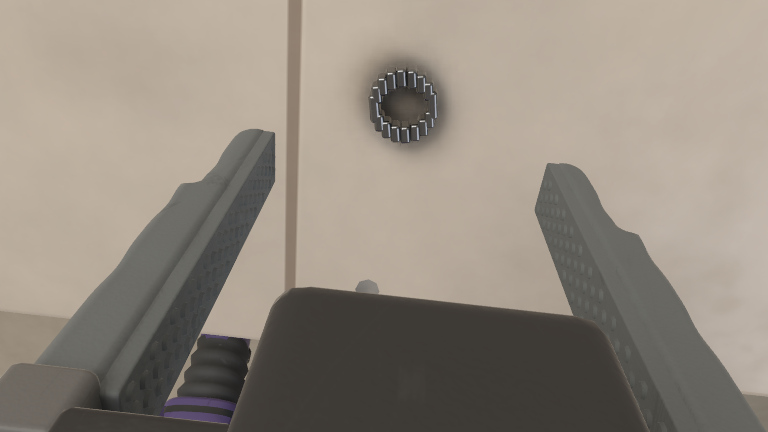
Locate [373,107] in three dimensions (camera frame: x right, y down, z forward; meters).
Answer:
(-0.005, -0.055, 0.278)

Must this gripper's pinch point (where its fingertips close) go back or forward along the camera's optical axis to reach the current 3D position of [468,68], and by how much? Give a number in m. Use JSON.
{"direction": "forward", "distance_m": 0.113}

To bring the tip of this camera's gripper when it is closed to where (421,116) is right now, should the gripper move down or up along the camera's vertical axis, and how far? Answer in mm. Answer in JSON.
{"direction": "up", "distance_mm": 38}

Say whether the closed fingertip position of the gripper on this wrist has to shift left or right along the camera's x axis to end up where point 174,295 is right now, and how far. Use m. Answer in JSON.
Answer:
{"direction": "left", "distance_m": 0.044}

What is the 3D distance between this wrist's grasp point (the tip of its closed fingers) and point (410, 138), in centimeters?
12.2

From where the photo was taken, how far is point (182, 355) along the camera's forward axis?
0.330 feet

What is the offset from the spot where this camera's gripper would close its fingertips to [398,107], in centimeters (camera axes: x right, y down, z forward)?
(0.0, -4.4, 12.5)

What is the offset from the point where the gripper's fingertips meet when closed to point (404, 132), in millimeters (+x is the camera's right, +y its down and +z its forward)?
(3, -30, 116)

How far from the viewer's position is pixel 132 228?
1.121 feet

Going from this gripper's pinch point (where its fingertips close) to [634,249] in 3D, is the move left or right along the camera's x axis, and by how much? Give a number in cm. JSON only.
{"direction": "right", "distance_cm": 4.9}

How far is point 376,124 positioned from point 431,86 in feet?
0.112

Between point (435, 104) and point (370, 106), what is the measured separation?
3.3 centimetres

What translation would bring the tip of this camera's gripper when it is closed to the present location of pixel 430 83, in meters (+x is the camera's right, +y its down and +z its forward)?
(0.016, -0.052, 0.103)

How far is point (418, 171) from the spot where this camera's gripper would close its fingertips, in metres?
0.145

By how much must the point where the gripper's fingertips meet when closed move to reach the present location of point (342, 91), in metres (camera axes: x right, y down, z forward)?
(-0.029, -0.052, 0.123)

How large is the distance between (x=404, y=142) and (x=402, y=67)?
39 millimetres

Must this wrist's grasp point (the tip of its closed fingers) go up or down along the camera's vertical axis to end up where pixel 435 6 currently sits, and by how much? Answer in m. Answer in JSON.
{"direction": "up", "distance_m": 0.088}

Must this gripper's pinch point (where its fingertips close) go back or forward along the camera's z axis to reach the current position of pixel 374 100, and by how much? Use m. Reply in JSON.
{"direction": "forward", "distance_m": 0.109}

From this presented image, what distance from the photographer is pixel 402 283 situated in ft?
1.157

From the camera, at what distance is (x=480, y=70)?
0.923ft
